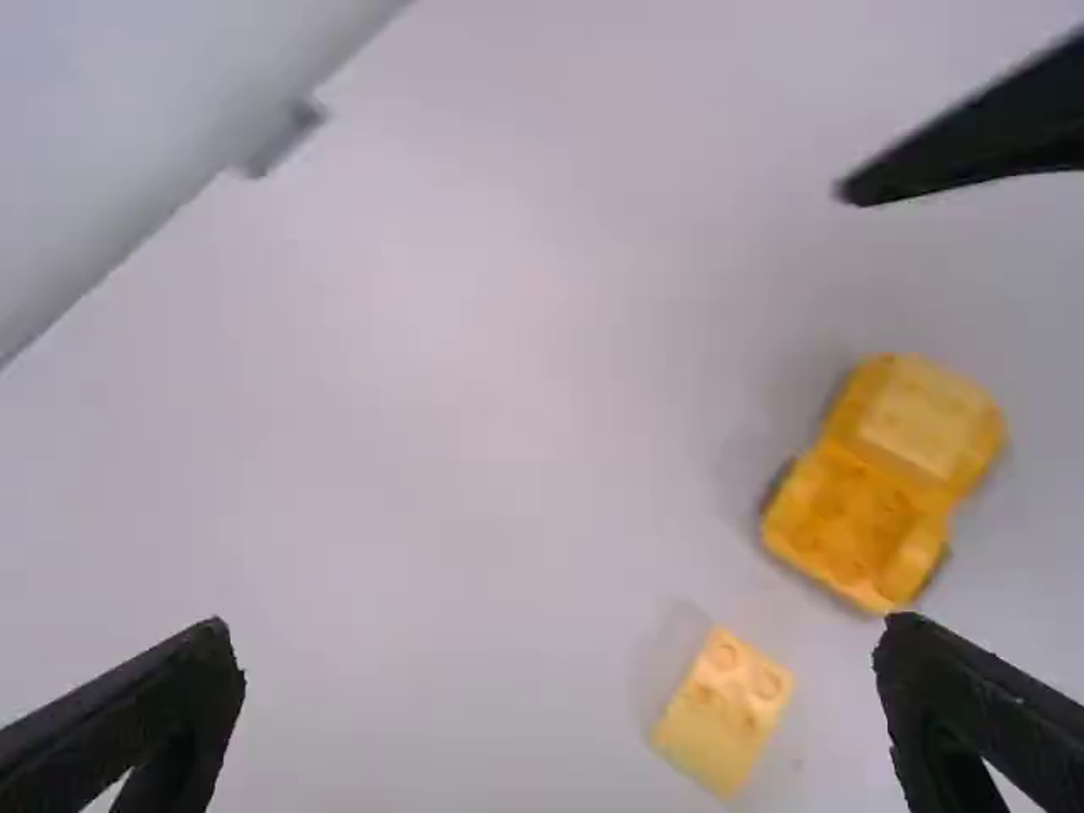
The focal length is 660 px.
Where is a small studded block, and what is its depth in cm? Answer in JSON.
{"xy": [727, 712], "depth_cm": 21.9}
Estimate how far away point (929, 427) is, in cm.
22.9
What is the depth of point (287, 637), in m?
0.278
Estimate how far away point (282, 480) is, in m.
0.311
